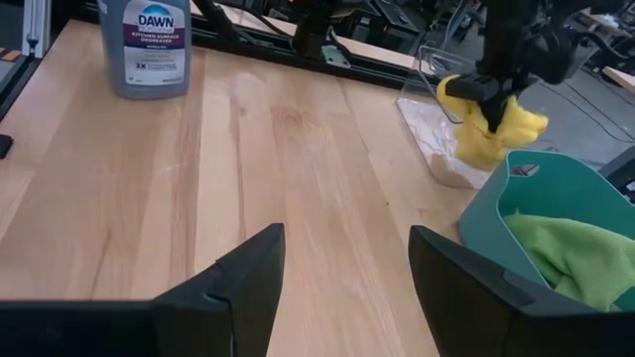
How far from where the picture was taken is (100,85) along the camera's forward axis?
0.38 metres

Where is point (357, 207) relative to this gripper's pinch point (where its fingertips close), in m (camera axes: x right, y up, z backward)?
(0.036, -0.016, -0.286)

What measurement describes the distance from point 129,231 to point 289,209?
0.15 metres

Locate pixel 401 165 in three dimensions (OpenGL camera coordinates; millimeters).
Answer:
(123, 22, -484)

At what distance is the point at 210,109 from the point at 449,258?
399mm

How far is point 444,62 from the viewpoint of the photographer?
0.58 m

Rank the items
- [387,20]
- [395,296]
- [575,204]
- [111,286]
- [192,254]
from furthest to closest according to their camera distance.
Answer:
[387,20] > [575,204] > [395,296] > [192,254] > [111,286]

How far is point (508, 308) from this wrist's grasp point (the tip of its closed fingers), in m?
0.06

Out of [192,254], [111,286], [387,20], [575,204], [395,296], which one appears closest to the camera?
[111,286]

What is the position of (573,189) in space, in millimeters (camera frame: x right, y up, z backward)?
(343, -14, -430)

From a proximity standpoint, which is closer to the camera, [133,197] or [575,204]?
[133,197]

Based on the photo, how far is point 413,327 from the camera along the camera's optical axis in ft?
1.01

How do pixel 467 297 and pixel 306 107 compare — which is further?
pixel 306 107

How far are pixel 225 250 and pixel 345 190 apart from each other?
170mm

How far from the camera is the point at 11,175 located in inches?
10.96

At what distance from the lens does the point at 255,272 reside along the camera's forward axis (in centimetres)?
7.1

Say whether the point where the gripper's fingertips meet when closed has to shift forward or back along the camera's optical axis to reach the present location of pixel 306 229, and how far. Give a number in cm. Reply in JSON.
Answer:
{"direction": "forward", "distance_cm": 23.8}

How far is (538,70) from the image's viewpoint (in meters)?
0.37

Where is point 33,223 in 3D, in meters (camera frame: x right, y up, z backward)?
(-0.233, -0.036, -0.258)

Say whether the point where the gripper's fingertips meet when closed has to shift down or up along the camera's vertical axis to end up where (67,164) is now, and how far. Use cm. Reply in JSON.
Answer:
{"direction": "up", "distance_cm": 3.3}

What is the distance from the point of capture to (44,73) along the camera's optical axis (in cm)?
36.5

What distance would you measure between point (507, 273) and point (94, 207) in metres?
0.32

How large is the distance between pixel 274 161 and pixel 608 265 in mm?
363

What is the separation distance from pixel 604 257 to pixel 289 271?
310 millimetres

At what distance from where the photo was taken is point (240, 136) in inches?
16.08

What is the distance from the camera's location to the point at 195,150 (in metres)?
0.37

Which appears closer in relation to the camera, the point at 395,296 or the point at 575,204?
the point at 395,296
